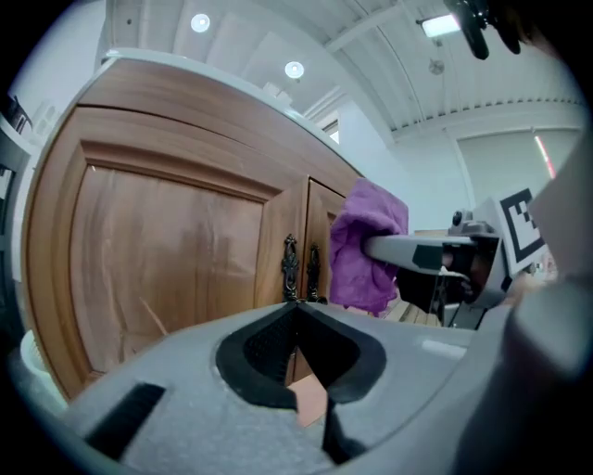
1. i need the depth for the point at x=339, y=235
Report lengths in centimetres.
Maybe 13.3 centimetres.
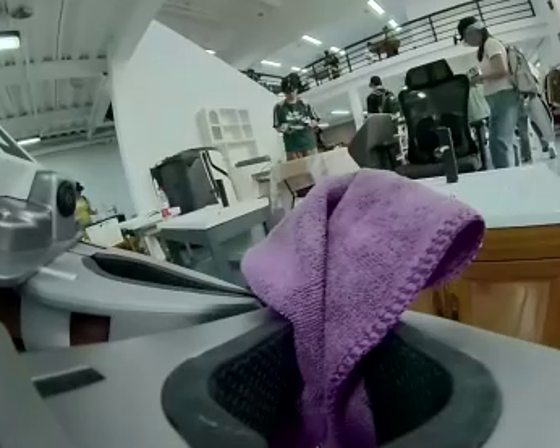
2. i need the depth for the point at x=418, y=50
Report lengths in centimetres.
Maybe 402.8 centimetres.
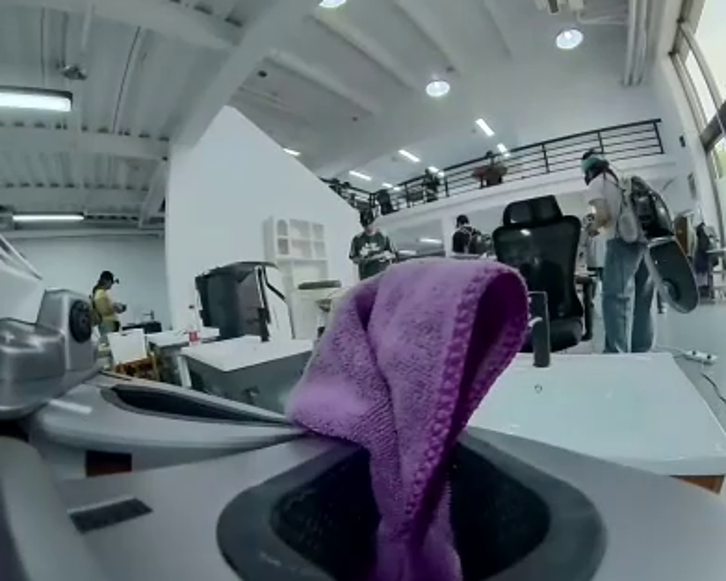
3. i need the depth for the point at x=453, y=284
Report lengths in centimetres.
Maybe 8.6 centimetres.
